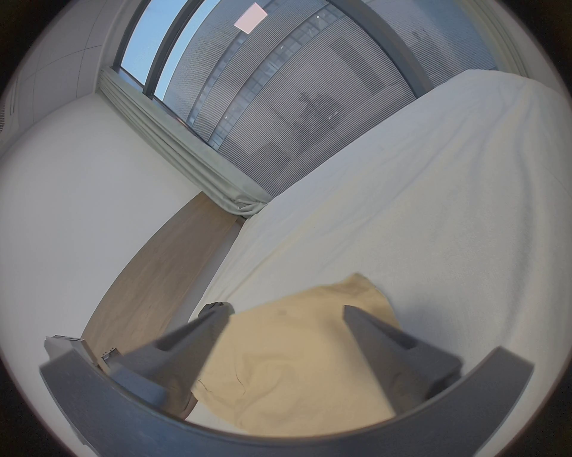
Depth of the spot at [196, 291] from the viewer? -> I'd say 33.5 inches.
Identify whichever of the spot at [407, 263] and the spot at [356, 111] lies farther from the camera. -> The more distant is the spot at [356, 111].
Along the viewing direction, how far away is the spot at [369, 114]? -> It's roughly 29.4 inches from the lens.
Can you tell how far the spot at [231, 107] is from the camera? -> It's roughly 34.9 inches from the lens.
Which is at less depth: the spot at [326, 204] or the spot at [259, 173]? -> The spot at [326, 204], it seems.
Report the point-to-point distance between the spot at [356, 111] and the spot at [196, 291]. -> Estimated: 59.3 inches.
